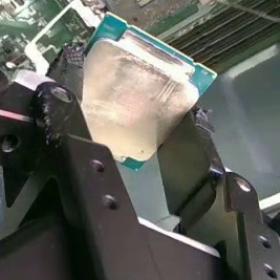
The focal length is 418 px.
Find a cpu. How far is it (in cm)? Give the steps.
Position in the image: (134, 90)
Endpoints: (83, 61), (176, 123)
Span in the image = √((176 − 83)² + (123 − 61)²) = 112 px
Actual span ≈ 4.1 cm
Depth = focal length × actual span / span in the image = 418 × 4.1 / 112 = 15.3 cm
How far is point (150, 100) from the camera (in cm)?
14.6
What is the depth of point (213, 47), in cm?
32.7
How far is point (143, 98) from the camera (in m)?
0.146
